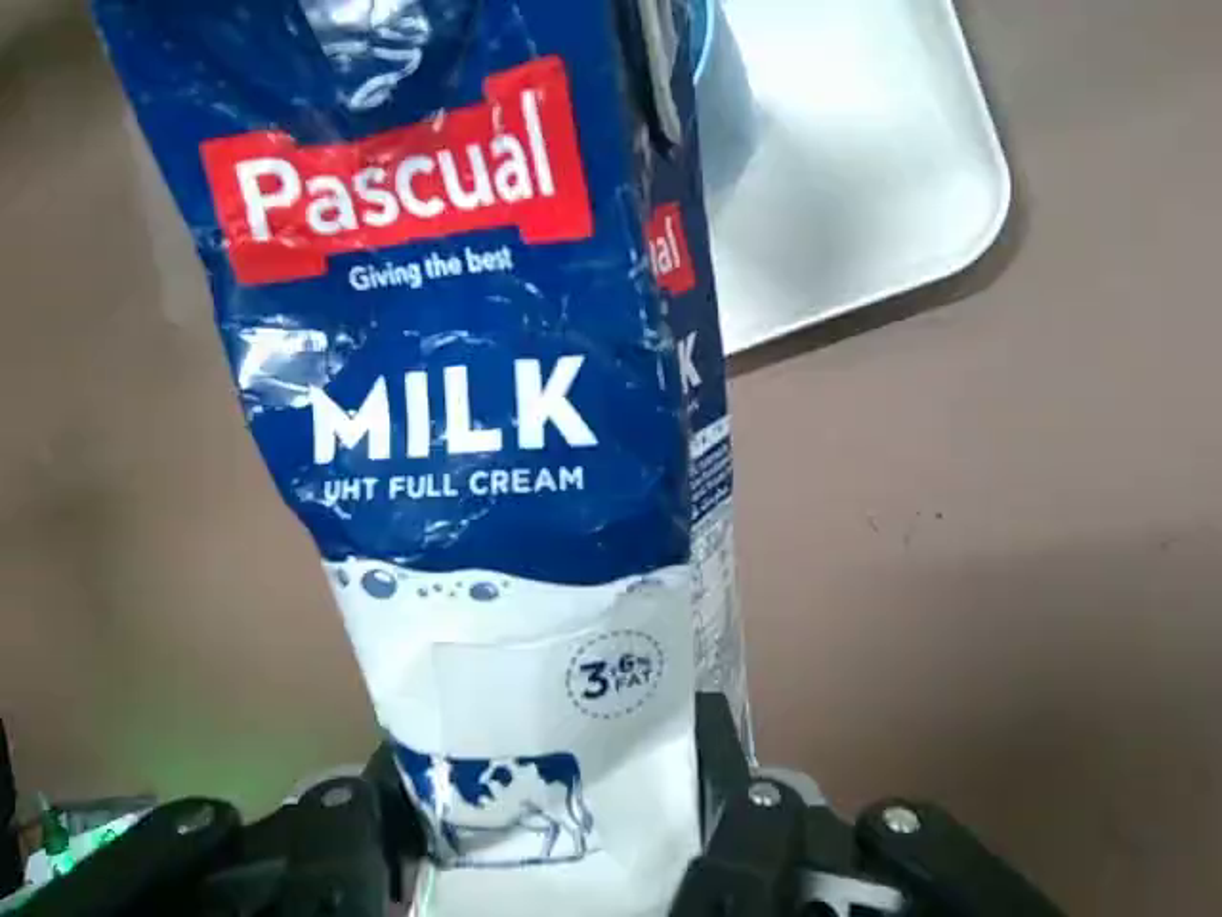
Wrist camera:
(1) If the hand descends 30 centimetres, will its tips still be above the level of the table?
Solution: No
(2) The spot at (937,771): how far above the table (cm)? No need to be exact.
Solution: It's 0 centimetres up.
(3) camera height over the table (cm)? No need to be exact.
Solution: The camera is at 35 centimetres.
